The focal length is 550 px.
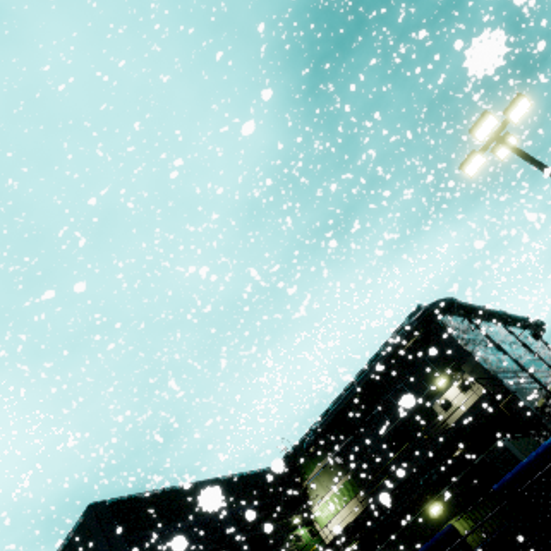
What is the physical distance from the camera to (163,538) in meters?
29.1

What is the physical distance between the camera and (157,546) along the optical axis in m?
28.4

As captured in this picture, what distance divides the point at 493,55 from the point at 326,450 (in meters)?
38.8

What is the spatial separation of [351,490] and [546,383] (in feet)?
51.5

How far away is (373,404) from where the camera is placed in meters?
36.3

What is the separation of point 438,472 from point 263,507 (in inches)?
485

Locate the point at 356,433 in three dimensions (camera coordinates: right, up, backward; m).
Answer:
(5.32, -10.94, -36.85)

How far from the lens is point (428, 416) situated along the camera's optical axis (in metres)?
33.9

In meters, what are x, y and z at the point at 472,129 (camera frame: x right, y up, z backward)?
(5.30, 3.85, -15.87)

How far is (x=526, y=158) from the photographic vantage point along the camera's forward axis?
15992 mm

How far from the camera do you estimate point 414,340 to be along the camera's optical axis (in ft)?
112

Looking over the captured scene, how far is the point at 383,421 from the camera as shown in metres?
35.8

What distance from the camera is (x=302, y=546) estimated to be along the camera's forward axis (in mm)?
34836

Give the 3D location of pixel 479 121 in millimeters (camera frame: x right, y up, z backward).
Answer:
(5442, 4049, -15785)

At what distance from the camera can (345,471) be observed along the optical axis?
121 feet
